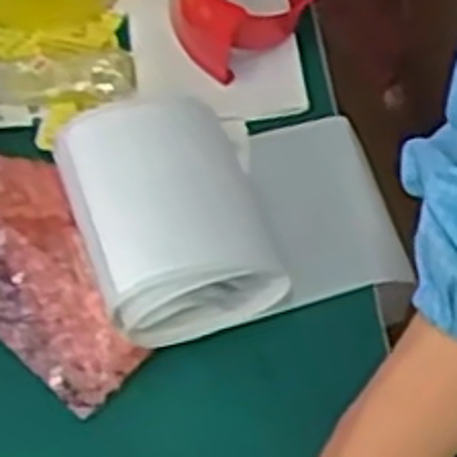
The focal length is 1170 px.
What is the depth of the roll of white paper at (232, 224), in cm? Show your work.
Edge pixels: (84, 240), (370, 167)
Actual span ≈ 16.2 cm
Apparent span = √((370 − 84)² + (240 − 167)²) = 295 px
Depth = focal length × actual span / apparent span = 1170 × 16.2 / 295 = 64.3 cm
